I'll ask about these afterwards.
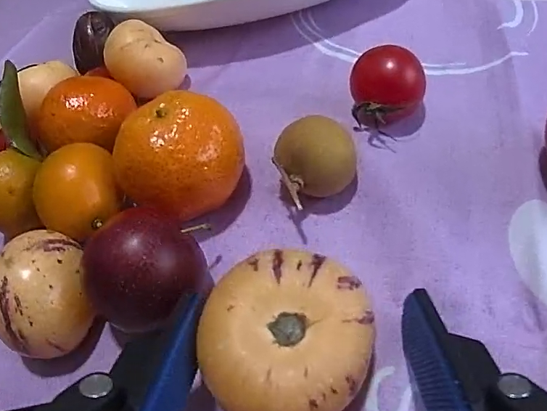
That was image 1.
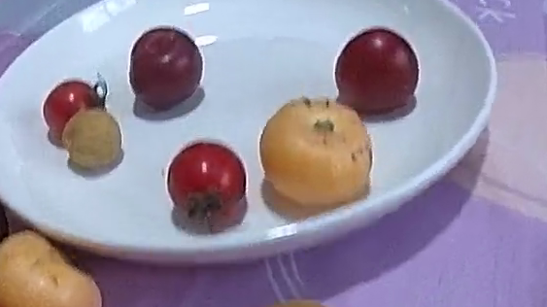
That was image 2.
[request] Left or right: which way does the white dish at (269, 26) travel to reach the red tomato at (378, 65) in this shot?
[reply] right
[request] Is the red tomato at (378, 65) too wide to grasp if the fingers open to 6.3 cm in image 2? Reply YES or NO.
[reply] NO
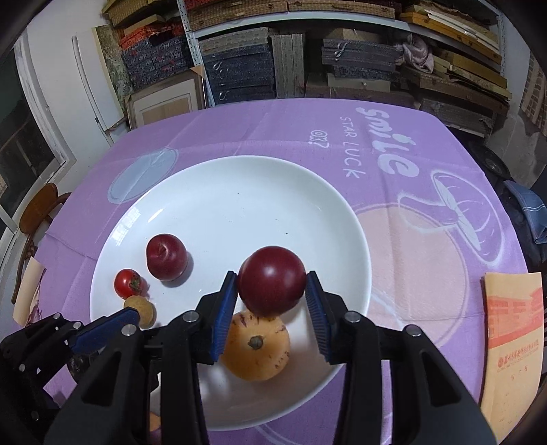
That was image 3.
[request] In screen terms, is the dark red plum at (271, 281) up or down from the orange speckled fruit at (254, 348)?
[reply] up
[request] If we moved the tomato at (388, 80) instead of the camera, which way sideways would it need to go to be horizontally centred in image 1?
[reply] left
